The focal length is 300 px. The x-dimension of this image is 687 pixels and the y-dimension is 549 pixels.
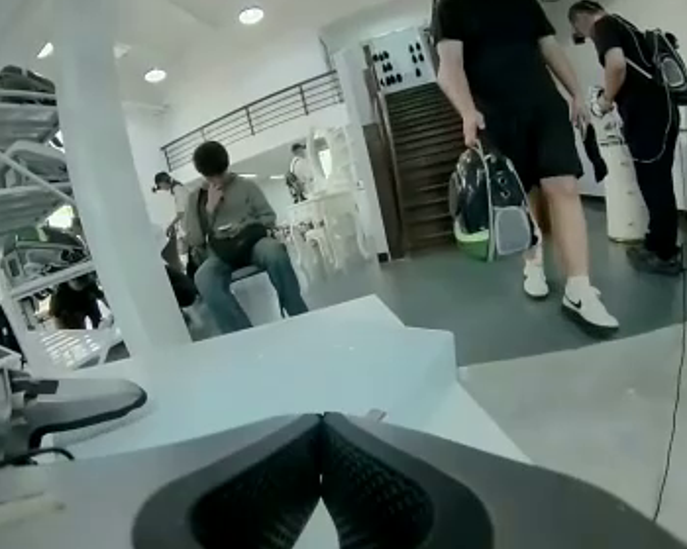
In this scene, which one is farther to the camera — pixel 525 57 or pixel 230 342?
pixel 525 57

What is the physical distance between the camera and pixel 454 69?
107.1cm

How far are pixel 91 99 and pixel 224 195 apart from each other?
87.5 centimetres

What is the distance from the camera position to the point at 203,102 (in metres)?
6.511

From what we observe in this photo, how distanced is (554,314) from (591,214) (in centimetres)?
222.6

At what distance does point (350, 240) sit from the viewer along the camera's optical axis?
126.02 inches

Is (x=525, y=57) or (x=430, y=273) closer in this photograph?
(x=525, y=57)

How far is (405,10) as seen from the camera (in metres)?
5.330

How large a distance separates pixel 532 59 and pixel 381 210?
1.756 m

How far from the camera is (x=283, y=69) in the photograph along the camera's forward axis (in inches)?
237.23

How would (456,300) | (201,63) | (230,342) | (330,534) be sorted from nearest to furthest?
1. (330,534)
2. (230,342)
3. (456,300)
4. (201,63)

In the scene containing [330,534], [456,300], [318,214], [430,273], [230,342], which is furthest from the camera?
[318,214]

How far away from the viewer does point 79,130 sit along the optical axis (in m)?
0.954

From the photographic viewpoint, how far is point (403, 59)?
643.8cm

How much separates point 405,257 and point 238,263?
164.2 centimetres

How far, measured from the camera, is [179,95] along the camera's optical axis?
651.5 cm

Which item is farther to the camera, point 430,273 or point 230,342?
point 430,273

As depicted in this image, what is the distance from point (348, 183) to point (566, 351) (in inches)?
99.38

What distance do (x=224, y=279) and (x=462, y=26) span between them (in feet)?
5.226

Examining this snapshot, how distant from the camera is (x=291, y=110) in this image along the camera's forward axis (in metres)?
6.321

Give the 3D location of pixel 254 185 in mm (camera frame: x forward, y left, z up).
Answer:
(1765, 556, 562)

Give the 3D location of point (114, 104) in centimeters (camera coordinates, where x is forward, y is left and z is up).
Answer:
(108.1, 108.8, 82.1)

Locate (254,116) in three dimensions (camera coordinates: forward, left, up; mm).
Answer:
(6468, 2124, 3821)
